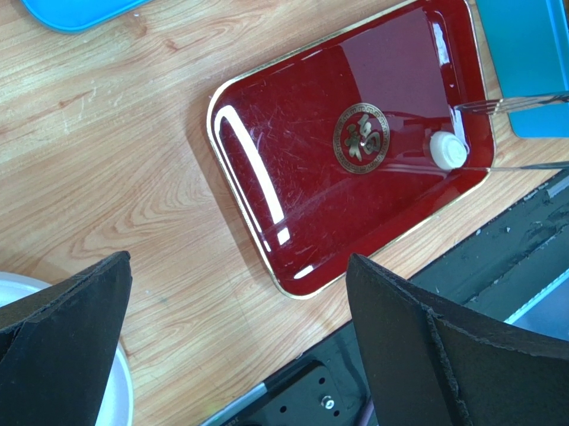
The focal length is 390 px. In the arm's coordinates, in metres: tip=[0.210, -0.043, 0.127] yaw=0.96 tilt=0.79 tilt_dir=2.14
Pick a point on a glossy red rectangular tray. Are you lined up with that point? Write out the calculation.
Glossy red rectangular tray: pixel (333, 194)
Spot straight below the gripper: (175, 217)
Gap right in the picture ≈ 0.125 m
Gap up in the picture ≈ 0.013 m
Picture right, in the arm's axes = (cos(yaw), sin(yaw)) = (cos(0.96), sin(0.96)) = (0.574, 0.819)
Picture up, in the arm's axes = (-sin(yaw), cos(yaw)) = (-0.819, 0.574)
Move = gap right × picture right + gap up × picture up = 0.125 × (0.574, 0.819) + 0.013 × (-0.819, 0.574) = (0.061, 0.110) m
Target = tip + move = (0.210, -0.043) + (0.061, 0.110) = (0.271, 0.067) m
Distance to move = √(0.061² + 0.110²) = 0.126 m
Lined up (within 0.02 m)? 0.126 ≥ 0.02, so no
